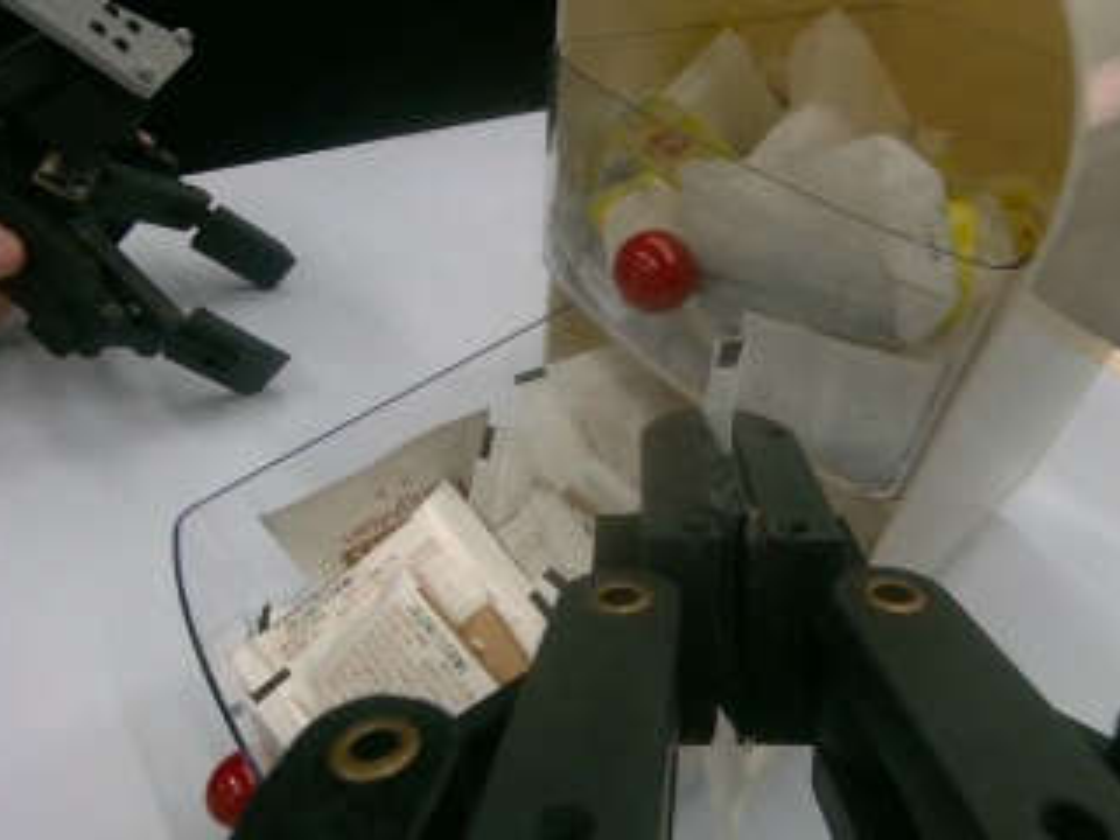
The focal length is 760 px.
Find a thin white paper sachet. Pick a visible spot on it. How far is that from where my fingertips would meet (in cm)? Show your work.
Where the fingertips would meet: pixel (699, 464), depth ≈ 11.2 cm
Thin white paper sachet: pixel (334, 523), depth ≈ 21.3 cm
Forward = object depth − fingertip depth = 21.3 − 11.2 = 10.1 cm
Right of the fingertips ≈ -9.4 cm
Down from the fingertips ≈ 2.3 cm
Total distance = √(forward² + right² + down²) = √(10.1² + (-9.4)² + 2.3²) = 14.0 cm
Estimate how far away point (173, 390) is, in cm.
30.5
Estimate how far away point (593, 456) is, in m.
0.224
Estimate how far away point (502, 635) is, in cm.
18.0
